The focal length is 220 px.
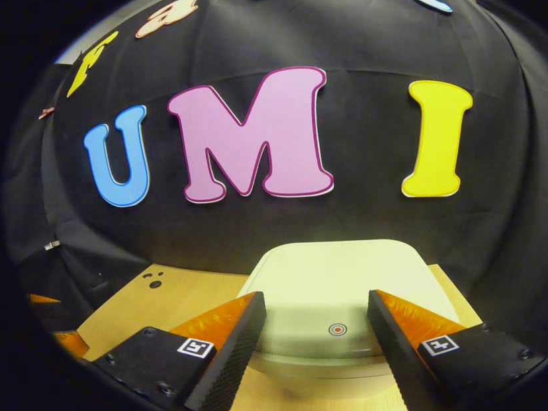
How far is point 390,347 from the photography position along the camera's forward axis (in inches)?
2.83

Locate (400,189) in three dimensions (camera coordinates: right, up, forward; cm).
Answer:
(26.6, 3.9, 38.9)

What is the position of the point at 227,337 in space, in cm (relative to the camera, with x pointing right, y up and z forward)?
(-2.7, -7.3, 8.4)

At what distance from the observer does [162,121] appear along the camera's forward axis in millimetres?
412

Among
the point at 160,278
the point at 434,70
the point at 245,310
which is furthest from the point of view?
the point at 160,278

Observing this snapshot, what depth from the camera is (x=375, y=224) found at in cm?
44.5

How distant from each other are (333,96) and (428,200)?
1.097 feet

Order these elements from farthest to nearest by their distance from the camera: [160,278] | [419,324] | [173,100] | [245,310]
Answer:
[160,278], [173,100], [245,310], [419,324]

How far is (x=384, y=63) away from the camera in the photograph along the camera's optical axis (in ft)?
0.899

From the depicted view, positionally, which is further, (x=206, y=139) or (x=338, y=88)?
(x=206, y=139)

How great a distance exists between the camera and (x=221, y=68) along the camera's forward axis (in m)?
0.342

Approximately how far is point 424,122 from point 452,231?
34.8 cm

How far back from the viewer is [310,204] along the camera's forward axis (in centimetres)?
44.6

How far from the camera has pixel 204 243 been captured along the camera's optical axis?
589 mm

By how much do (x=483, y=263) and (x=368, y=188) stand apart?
0.556 meters

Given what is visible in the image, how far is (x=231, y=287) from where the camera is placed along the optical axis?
0.613 m

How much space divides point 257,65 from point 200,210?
1.294 ft

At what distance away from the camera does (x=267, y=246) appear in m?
0.546

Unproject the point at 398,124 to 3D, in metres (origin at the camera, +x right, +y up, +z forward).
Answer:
(0.230, 0.180, 0.324)

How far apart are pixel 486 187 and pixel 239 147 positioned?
2.001ft

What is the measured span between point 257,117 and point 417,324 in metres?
0.413

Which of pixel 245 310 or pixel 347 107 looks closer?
pixel 245 310

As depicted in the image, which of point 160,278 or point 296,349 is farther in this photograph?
point 160,278
